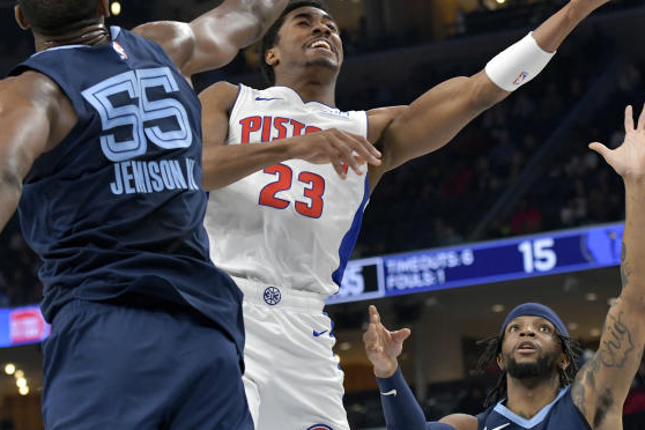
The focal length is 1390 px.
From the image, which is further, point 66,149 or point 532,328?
point 532,328

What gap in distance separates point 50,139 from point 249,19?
3.69ft

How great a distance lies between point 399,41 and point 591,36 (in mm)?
4276

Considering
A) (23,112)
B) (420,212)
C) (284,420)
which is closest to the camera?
(23,112)

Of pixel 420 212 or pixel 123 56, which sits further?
pixel 420 212

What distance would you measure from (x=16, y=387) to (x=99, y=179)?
30593mm

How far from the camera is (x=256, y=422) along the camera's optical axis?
512 centimetres

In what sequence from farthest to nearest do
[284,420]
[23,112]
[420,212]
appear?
[420,212]
[284,420]
[23,112]

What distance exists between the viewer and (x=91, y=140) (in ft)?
10.9

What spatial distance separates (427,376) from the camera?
2883 cm

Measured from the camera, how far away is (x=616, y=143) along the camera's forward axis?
2447 centimetres

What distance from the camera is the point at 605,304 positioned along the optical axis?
28.0 metres

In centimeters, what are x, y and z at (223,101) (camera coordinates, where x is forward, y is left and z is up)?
(571, 41, 47)

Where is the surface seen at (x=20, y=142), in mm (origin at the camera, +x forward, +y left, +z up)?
(3091, 671, 161)

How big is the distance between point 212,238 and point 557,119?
74.2ft

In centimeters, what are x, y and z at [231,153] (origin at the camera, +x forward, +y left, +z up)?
(453, 30, 20)

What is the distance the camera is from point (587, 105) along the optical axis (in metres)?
27.6

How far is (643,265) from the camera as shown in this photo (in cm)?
546

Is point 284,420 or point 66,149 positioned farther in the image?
point 284,420

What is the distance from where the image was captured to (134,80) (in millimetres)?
3441

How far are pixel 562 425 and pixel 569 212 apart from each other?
60.2 feet

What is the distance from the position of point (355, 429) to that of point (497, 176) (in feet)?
19.6

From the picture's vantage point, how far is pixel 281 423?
16.8ft
